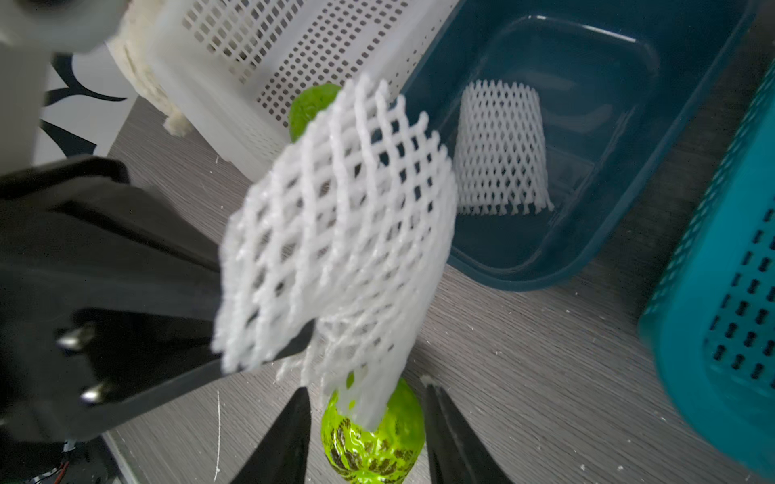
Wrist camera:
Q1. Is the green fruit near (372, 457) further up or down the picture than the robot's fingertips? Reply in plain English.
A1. The green fruit near (372, 457) is further down in the picture.

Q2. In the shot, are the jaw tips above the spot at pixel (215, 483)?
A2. Yes.

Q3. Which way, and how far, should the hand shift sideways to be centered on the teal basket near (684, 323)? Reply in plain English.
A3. My estimate is 118 millimetres to the right.

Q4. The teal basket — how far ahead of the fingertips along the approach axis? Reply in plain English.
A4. 18 millimetres more.

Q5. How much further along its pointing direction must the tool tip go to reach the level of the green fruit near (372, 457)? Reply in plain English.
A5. The green fruit near (372, 457) is 32 millimetres ahead.

